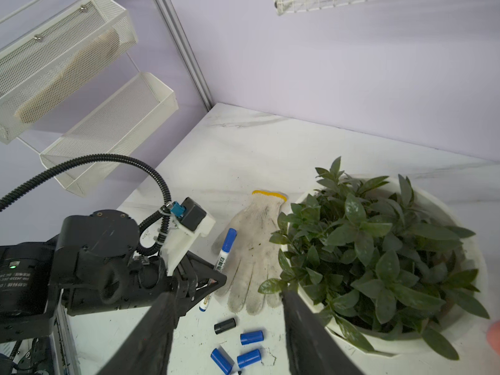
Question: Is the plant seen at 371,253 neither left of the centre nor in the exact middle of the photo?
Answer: yes

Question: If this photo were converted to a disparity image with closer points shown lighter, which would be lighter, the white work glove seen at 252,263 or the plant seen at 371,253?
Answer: the plant

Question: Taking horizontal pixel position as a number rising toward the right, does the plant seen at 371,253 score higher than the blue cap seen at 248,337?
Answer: yes

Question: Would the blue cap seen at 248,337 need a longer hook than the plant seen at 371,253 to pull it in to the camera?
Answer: yes

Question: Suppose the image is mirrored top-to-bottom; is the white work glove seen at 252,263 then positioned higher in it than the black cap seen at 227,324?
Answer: no

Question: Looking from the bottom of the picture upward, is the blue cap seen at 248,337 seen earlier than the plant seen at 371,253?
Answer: yes

